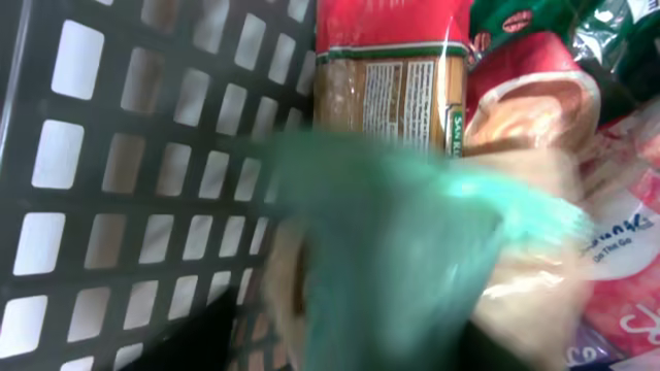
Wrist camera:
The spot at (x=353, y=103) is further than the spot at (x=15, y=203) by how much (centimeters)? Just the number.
4.2

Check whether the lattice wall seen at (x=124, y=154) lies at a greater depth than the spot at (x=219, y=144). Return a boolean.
false

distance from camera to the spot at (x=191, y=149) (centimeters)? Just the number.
16.6

